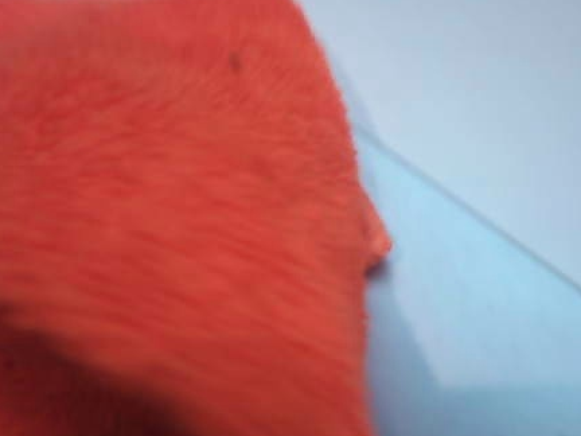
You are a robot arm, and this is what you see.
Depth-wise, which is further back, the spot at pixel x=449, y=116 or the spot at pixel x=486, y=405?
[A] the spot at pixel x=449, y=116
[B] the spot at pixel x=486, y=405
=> [A] the spot at pixel x=449, y=116
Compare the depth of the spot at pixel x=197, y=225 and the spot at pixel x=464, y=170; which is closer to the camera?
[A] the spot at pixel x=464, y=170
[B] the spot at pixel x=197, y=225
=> [B] the spot at pixel x=197, y=225
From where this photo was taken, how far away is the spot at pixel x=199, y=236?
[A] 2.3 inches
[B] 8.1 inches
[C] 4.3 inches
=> [C] 4.3 inches
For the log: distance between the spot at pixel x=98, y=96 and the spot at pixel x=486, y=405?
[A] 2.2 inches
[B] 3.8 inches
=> [B] 3.8 inches
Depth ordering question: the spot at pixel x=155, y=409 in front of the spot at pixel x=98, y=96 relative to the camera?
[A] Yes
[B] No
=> [A] Yes
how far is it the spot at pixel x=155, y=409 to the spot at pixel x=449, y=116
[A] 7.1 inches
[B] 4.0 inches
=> [B] 4.0 inches
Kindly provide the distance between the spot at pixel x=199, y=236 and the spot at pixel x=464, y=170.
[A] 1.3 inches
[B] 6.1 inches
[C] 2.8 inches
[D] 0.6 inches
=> [C] 2.8 inches
